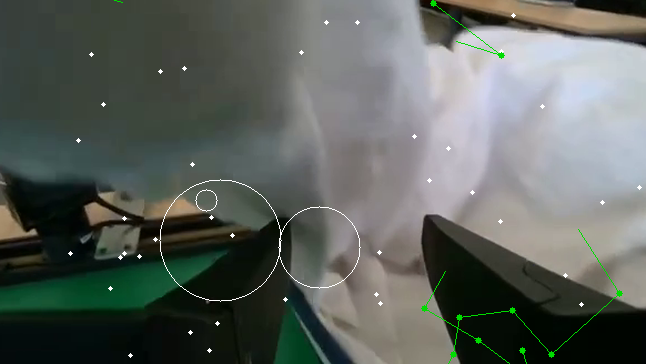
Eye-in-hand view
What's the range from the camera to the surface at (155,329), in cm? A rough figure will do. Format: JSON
{"estimate_cm": 4}
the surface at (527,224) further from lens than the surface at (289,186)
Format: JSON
{"estimate": true}
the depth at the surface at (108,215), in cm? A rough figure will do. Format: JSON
{"estimate_cm": 53}
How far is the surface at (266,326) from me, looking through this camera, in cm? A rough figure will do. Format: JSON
{"estimate_cm": 8}
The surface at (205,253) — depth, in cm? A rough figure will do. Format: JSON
{"estimate_cm": 52}
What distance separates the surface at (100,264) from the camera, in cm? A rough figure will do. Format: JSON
{"estimate_cm": 49}
